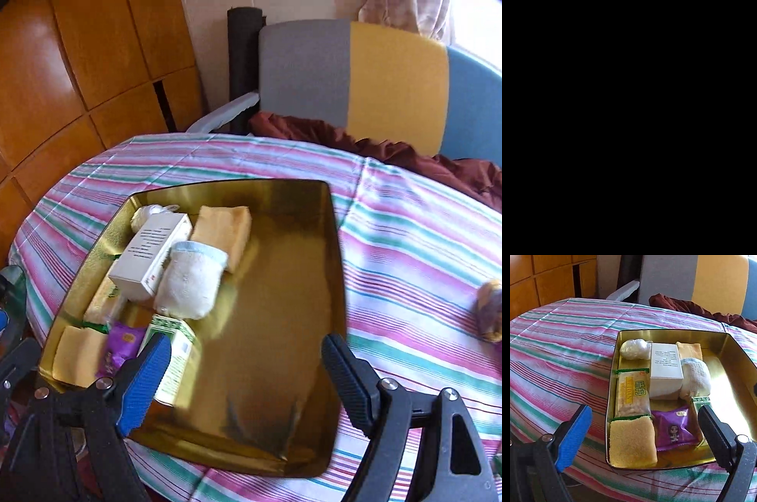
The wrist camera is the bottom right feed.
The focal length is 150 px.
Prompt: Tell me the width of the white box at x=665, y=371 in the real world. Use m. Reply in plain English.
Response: Width-wise, the white box at x=665, y=371 comes in at 0.051 metres.

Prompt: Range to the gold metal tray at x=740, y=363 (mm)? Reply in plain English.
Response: From the lens, the gold metal tray at x=740, y=363 is about 305 millimetres away.

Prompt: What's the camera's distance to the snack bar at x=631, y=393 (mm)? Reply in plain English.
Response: The snack bar at x=631, y=393 is at a depth of 240 millimetres.

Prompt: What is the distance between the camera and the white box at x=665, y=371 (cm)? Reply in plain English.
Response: The camera sees the white box at x=665, y=371 at a depth of 23.6 centimetres.

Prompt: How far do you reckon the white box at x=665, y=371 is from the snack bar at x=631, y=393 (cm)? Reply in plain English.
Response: From the white box at x=665, y=371 to the snack bar at x=631, y=393 it is 6.4 centimetres.

